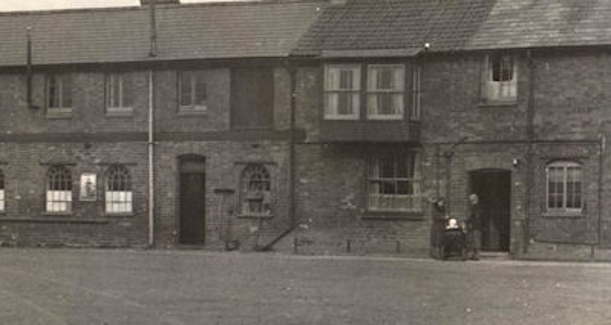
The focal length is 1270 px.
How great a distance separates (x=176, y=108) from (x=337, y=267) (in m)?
10.5

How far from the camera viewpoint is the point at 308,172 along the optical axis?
34.5m

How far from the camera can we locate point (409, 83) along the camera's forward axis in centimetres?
3300

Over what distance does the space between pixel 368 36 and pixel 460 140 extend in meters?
4.04

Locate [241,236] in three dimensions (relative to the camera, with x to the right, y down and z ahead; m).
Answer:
(-1.79, 2.07, 35.42)

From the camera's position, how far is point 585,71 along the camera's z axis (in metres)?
31.3

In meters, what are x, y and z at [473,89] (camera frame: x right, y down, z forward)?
(4.33, -1.87, 32.61)

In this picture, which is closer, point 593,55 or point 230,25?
point 593,55

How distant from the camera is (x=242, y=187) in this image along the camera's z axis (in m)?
35.6

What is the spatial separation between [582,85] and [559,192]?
2.71 metres

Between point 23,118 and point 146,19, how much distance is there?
4.80m

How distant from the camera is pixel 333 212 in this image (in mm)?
34102

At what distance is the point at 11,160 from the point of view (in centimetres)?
3839

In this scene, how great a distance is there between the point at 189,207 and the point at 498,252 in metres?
9.08

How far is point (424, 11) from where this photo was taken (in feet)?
114

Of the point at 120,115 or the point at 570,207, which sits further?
the point at 120,115

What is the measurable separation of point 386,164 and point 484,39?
4.20m

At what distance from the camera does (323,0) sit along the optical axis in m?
37.1

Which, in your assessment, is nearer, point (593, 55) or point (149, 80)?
point (593, 55)

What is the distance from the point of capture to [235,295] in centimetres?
2121

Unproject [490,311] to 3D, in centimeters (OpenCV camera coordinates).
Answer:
(270, 217, 1854)
